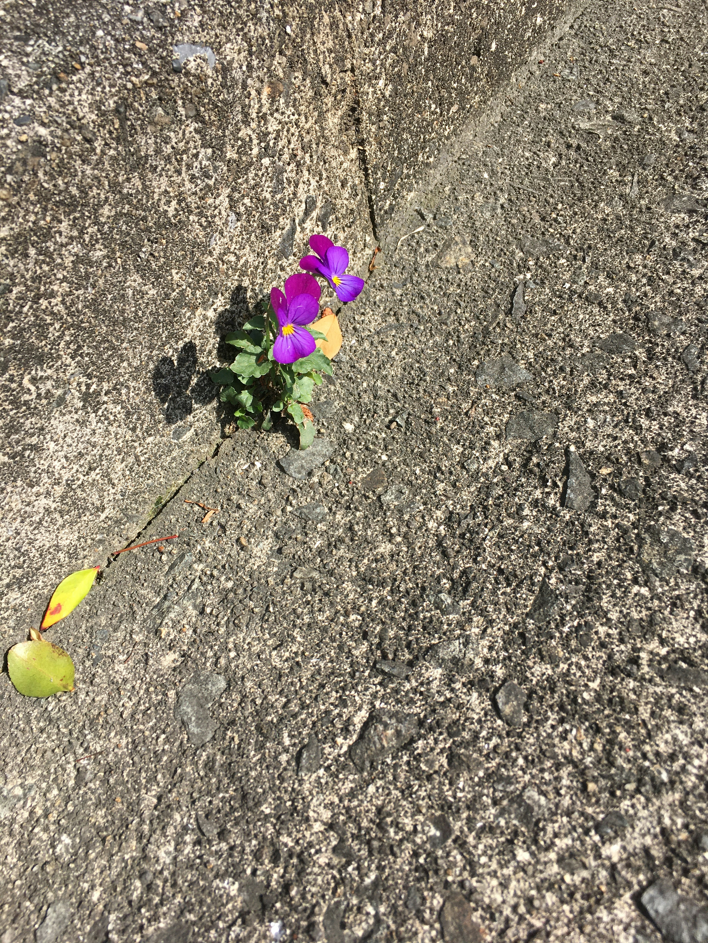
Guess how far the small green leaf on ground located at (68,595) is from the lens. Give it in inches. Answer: It's 14.4 inches away.
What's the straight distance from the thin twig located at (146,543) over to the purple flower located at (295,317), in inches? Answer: Approximately 4.2 inches.
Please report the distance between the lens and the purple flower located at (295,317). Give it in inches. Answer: Roughly 14.6 inches from the viewpoint.
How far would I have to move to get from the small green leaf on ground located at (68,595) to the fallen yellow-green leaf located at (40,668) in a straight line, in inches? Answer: Looks like 1.2 inches.
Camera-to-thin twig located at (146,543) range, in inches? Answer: Roughly 15.0 inches.
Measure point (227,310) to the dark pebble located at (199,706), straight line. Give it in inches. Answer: It comes to 6.2 inches.
